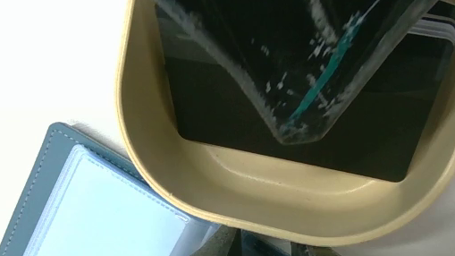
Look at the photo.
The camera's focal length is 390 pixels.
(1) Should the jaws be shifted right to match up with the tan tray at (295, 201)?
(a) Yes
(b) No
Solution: (a)
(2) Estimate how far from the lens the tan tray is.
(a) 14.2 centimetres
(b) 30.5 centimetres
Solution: (a)
